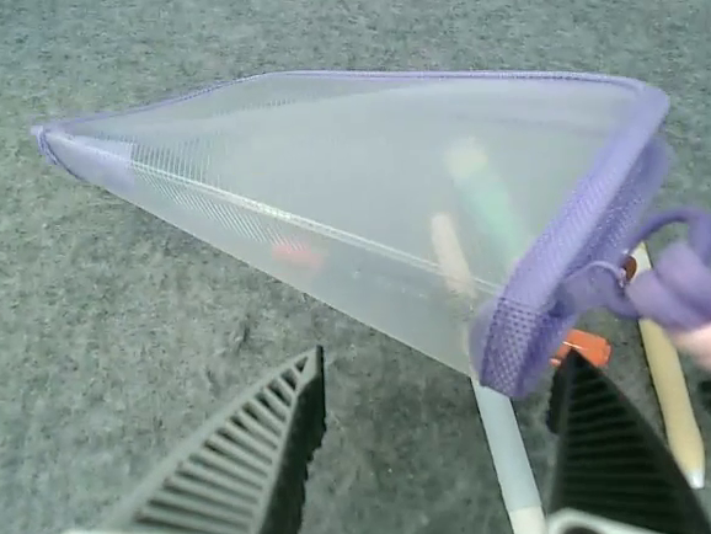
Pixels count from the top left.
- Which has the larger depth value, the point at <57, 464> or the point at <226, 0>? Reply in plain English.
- Of the point at <57, 464> and the point at <226, 0>, the one sitting further away is the point at <226, 0>.
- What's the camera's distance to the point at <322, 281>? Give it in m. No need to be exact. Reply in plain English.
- The distance between the lens and the point at <322, 281> is 0.16 meters.
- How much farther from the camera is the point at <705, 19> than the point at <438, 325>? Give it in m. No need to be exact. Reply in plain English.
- From the camera, the point at <705, 19> is more distant than the point at <438, 325> by 0.24 meters.
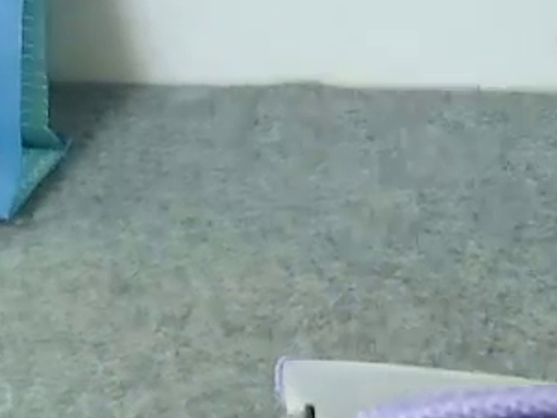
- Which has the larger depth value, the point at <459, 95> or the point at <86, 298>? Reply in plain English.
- Of the point at <459, 95> and the point at <86, 298>, the one sitting further away is the point at <459, 95>.
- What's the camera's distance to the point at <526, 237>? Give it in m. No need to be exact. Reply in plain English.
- The distance between the lens and the point at <526, 237> is 0.41 meters.
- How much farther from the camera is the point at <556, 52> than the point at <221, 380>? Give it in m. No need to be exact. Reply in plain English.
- From the camera, the point at <556, 52> is more distant than the point at <221, 380> by 0.15 meters.
